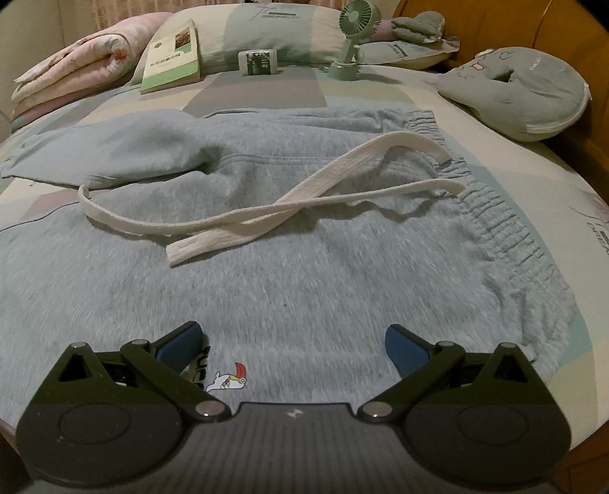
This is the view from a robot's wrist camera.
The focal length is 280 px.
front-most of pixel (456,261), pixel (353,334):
pixel (353,334)
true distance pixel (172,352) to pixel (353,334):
9 centimetres
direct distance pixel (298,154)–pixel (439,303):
15 centimetres
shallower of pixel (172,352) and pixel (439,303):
pixel (172,352)
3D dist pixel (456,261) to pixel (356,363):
10 centimetres
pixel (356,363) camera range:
13 centimetres
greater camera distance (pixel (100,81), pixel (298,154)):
pixel (100,81)
